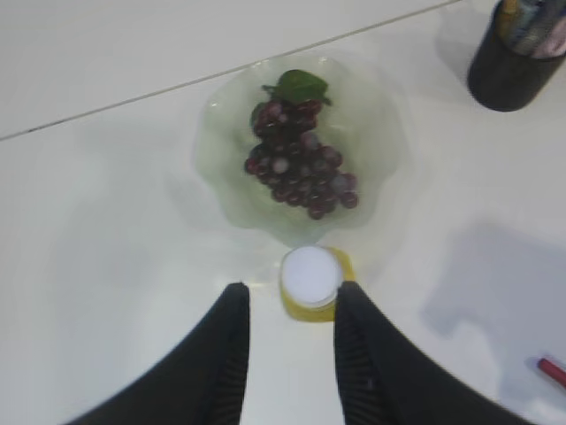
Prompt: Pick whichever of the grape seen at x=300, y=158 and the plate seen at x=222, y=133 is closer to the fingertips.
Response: The grape.

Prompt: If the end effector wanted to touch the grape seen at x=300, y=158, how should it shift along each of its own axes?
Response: 0.5 inches right, 1.9 inches down, 12.8 inches forward.

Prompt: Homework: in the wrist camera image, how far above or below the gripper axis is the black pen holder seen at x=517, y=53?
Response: 2.0 inches up.

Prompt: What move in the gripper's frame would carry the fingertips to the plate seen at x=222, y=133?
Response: 3.0 inches left, 1.5 inches down, 15.5 inches forward.

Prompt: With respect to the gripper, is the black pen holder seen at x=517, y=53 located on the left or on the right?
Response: Right.

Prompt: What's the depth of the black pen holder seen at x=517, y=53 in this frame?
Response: About 16.4 inches.

